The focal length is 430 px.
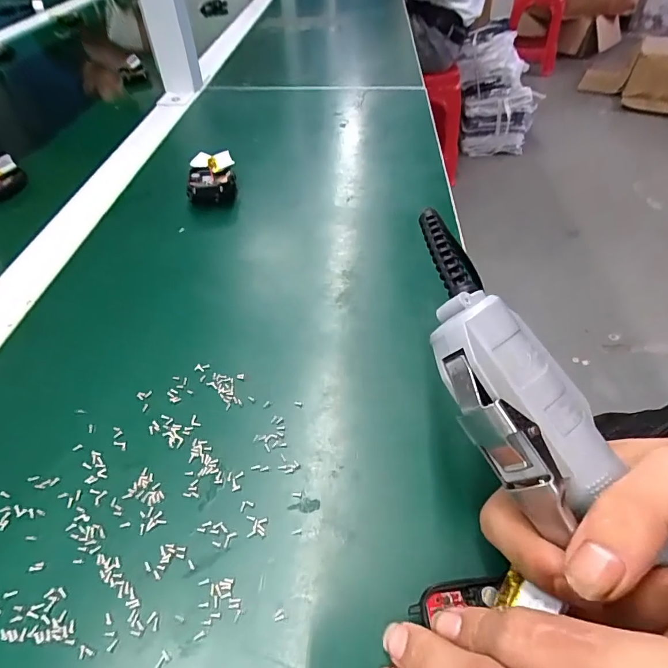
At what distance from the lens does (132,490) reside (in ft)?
0.663

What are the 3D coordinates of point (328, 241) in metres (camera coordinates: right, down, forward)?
(-0.004, -0.073, 0.343)

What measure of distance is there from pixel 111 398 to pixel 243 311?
0.093 m

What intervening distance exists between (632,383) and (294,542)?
4.463 feet

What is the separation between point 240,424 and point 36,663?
11.7 centimetres

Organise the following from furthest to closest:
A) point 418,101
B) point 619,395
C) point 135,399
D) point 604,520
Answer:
point 619,395 → point 418,101 → point 135,399 → point 604,520

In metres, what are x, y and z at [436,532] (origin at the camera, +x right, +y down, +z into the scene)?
(0.046, 0.088, 0.192)

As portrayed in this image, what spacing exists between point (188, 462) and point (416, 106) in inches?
20.23

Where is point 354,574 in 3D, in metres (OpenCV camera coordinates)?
(0.009, 0.100, 0.180)

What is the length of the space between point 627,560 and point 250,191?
0.359 meters

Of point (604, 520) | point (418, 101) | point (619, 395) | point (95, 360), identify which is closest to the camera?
point (604, 520)

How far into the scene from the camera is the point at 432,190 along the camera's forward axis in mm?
413

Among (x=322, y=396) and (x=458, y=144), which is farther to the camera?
(x=458, y=144)

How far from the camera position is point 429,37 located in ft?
6.089

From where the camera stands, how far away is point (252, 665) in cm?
15.8

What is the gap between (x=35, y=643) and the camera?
6.36 inches

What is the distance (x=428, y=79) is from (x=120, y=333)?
83.14 inches

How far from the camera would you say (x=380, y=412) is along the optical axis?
23.2 centimetres

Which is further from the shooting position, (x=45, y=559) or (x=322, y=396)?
(x=322, y=396)

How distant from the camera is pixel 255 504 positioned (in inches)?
7.78

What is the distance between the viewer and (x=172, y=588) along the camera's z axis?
0.174 meters

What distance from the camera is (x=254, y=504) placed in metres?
0.198

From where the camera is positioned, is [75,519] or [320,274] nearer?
[75,519]
